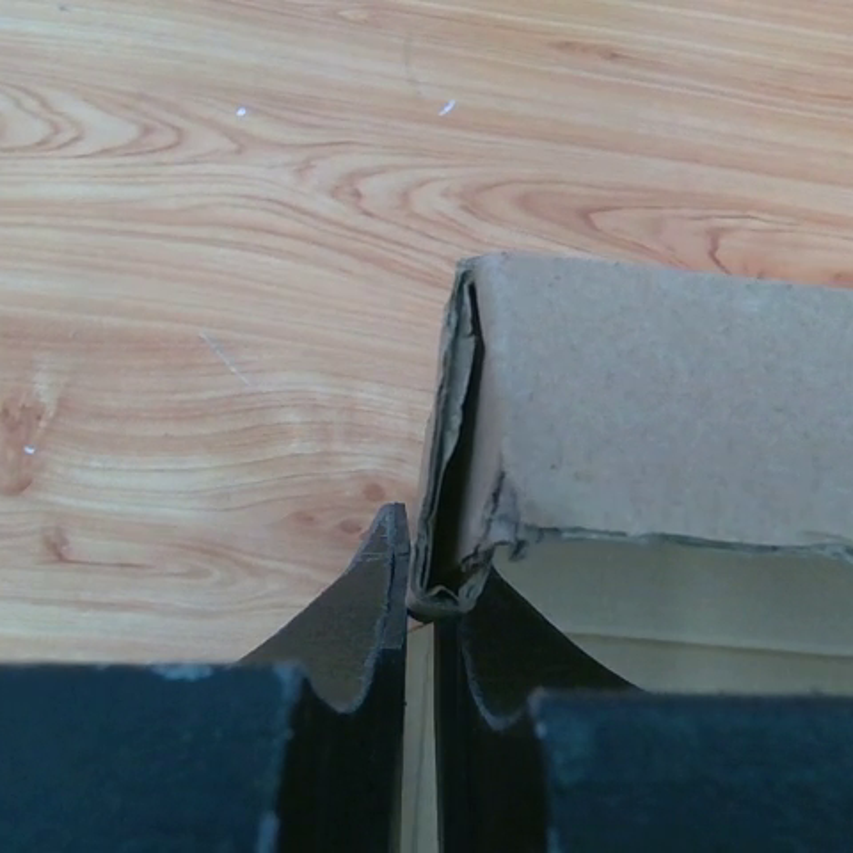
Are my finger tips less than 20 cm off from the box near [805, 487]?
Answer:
yes
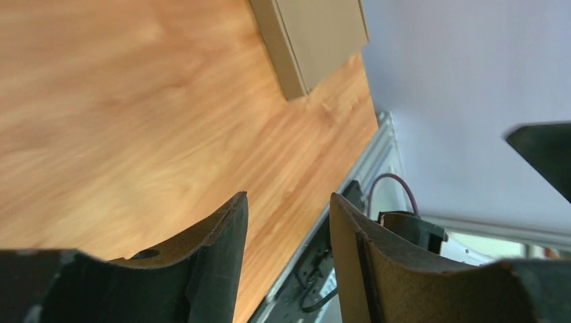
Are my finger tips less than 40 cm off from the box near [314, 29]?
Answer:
yes
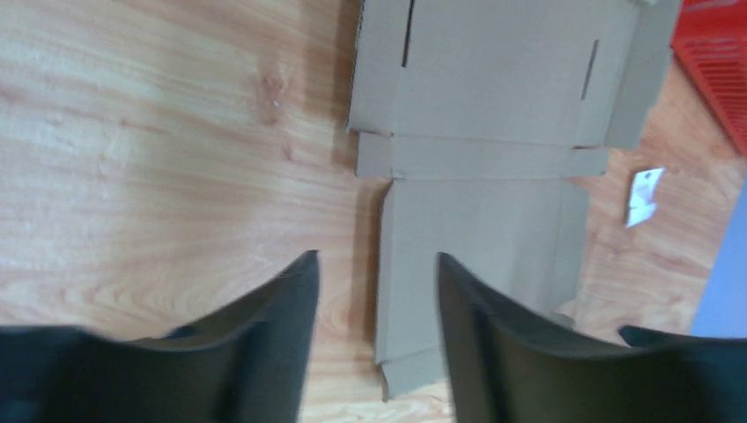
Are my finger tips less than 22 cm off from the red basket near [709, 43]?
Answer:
no
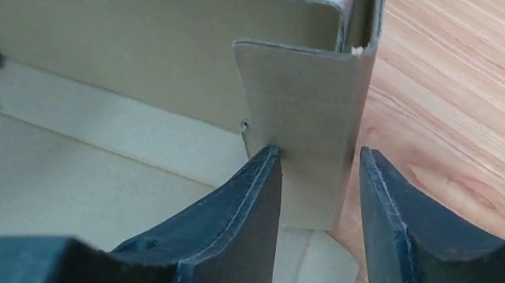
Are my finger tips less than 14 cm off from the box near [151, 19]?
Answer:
yes
